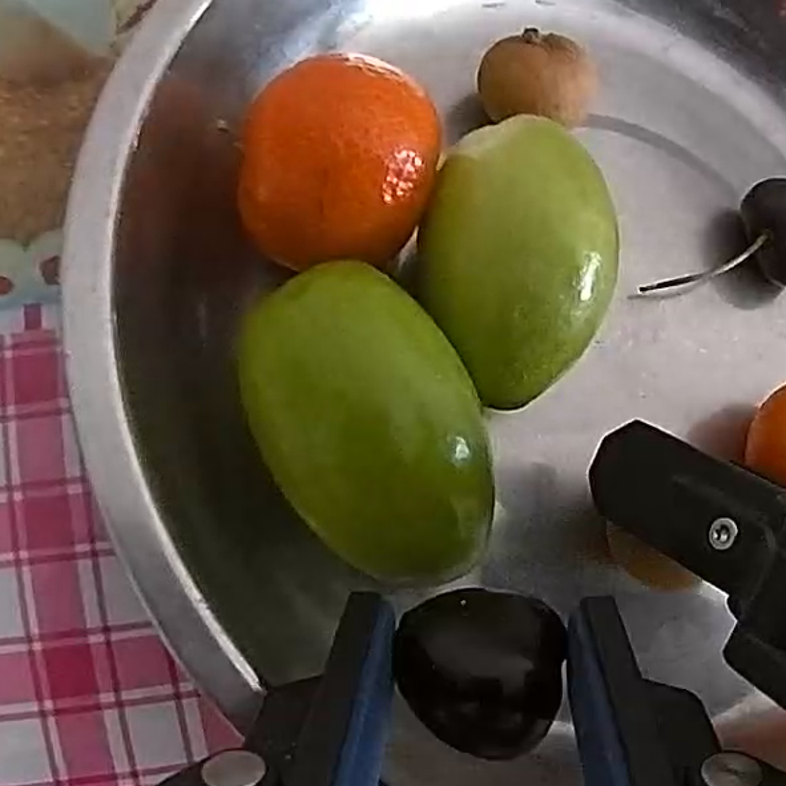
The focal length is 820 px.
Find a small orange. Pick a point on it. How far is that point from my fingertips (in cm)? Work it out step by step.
Where the fingertips would meet: at (469, 614), depth ≈ 13.1 cm
Small orange: at (342, 140), depth ≈ 12.9 cm
Ahead = object depth - fingertip depth = 12.9 - 13.1 = -0.2 cm
Right of the fingertips ≈ -2.1 cm
Down from the fingertips ≈ -7.8 cm
Straight-line distance = sqrt(ahead^2 + right^2 + down^2) = sqrt((-0.2)^2 + (-2.1)^2 + (-7.8)^2) = 8.1 cm
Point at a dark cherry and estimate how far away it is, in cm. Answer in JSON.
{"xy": [475, 657], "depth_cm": 10.9}
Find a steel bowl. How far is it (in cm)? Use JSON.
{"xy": [734, 75], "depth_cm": 21.1}
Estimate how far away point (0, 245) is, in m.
0.136
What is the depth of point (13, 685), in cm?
11.9
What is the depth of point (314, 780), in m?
0.074
